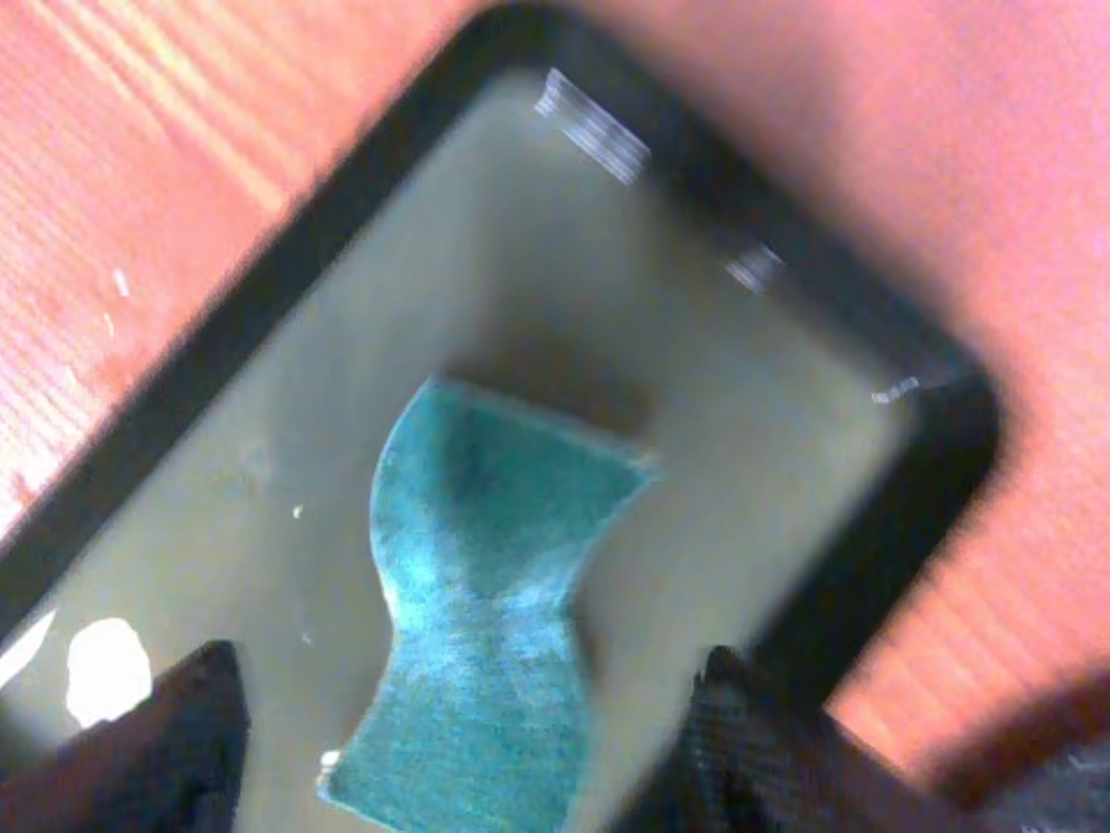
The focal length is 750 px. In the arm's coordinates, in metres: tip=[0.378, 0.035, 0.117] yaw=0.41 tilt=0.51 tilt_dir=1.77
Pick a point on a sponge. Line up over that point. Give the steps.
Sponge: at (502, 487)
Spot straight below the gripper: (422, 564)
Gap right in the image ≈ 0.020 m
Gap up in the image ≈ 0.021 m
Image right, in the arm's axes = (cos(yaw), sin(yaw)) = (cos(0.41), sin(0.41)) = (0.917, 0.399)
Image up, in the arm's axes = (-sin(yaw), cos(yaw)) = (-0.399, 0.917)
Move = gap right * image right + gap up * image up = 0.020 * (0.917, 0.399) + 0.021 * (-0.399, 0.917) = (0.010, 0.027) m
New position = tip + move = (0.378, 0.035) + (0.010, 0.027) = (0.388, 0.062) m
Length of the move = sqrt(0.010^2 + 0.027^2) = 0.029 m
Lined up to begin with (within 0.02 m)? 0.029 >= 0.02, so no
